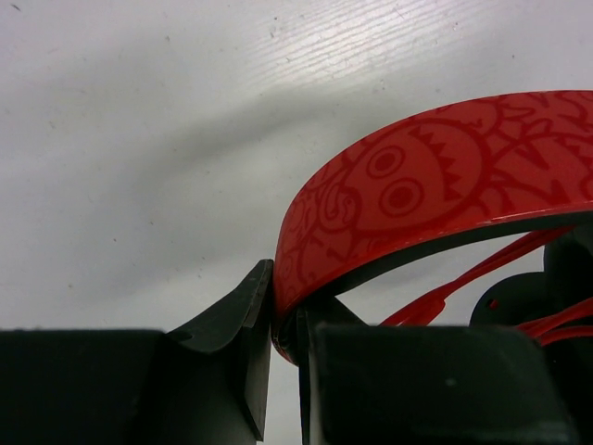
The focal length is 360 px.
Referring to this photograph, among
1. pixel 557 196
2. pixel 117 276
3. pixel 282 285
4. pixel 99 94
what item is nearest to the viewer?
pixel 557 196

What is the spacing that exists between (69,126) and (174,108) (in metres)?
0.069

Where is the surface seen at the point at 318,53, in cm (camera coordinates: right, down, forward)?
(1.4, -11.4, 24.1)

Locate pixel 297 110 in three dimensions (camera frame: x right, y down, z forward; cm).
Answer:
(0.1, -7.9, 25.3)

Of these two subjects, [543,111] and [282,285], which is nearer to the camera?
[543,111]

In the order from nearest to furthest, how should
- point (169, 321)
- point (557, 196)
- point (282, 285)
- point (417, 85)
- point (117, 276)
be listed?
point (557, 196) < point (282, 285) < point (417, 85) < point (117, 276) < point (169, 321)

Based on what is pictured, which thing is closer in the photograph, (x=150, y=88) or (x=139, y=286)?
(x=150, y=88)

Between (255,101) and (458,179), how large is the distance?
0.655 ft

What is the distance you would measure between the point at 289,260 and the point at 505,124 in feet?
0.198

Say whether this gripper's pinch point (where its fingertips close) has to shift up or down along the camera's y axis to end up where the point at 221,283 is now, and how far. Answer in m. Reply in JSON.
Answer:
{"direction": "down", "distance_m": 0.032}

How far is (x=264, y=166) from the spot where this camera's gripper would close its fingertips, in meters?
0.130

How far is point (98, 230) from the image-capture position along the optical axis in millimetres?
264

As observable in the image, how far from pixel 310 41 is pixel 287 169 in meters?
0.087

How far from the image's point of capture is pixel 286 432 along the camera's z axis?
0.377 m

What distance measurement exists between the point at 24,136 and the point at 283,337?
233 mm

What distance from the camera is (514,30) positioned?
0.254 metres

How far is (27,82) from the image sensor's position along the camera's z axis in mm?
222

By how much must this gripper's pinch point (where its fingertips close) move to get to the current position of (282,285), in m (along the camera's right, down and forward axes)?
(0.002, 0.001, -0.048)

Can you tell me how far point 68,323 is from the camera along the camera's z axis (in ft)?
0.950

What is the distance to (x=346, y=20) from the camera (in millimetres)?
236

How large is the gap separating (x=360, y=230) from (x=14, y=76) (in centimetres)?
25.1

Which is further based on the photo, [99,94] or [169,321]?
[169,321]

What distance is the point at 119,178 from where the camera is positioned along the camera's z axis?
0.252 m

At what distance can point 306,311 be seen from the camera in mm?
90

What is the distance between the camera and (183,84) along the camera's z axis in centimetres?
23.6

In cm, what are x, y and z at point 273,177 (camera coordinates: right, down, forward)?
(-1.7, -3.5, 26.9)

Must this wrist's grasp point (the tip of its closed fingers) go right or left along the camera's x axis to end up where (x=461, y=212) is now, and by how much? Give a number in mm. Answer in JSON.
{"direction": "right", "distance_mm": 37}
